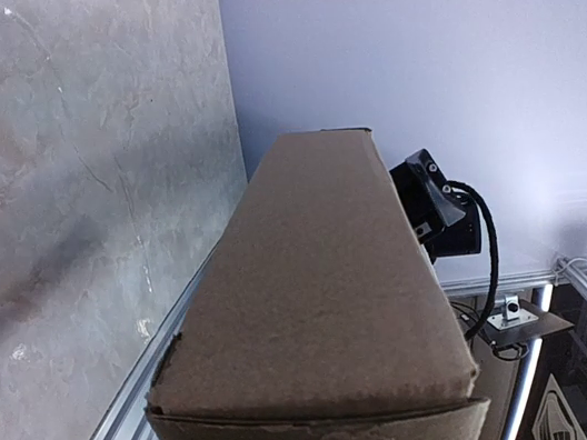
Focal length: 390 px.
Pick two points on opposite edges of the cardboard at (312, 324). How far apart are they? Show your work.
Actual size: about 4.8 cm
Edges: (183, 324), (456, 324)
Size in pixels = 456 - 183 = 273 px
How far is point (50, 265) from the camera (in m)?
0.223
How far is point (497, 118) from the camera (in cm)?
73.4
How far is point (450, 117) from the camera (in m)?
0.741
